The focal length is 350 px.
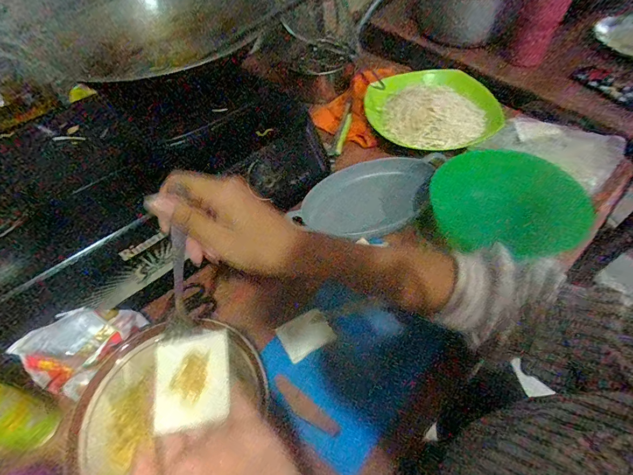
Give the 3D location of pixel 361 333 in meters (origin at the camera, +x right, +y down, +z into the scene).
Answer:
(0.048, 0.102, 0.375)

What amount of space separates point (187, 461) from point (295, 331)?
197mm

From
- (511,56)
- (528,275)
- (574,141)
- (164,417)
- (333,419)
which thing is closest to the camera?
(164,417)

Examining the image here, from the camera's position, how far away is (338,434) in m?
0.345

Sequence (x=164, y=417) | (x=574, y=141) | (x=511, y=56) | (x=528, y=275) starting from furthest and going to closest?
(x=511, y=56) > (x=574, y=141) > (x=528, y=275) > (x=164, y=417)

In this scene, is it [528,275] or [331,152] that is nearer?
[528,275]

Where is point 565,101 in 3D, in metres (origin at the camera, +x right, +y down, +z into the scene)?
(0.517, -0.282, 0.733)

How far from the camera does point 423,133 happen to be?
1.899 feet

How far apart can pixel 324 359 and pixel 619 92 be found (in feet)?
2.667

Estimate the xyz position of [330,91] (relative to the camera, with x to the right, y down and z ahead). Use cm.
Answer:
(2.9, -30.0, 72.6)

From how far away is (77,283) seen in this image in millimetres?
388

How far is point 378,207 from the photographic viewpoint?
0.542 m

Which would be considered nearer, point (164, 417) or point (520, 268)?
point (164, 417)

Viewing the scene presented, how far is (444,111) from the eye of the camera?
0.585 m

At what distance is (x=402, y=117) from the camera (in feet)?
1.961

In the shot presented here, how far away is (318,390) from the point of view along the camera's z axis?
36.9cm

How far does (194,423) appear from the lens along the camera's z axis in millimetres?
229

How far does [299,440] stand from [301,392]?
0.044 metres

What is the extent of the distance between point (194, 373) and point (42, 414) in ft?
0.721

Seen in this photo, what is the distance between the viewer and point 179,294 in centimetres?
44.5

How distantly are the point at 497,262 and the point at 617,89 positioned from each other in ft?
2.278

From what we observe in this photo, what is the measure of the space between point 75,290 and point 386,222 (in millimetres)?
404

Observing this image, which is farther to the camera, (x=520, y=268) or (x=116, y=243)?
(x=116, y=243)
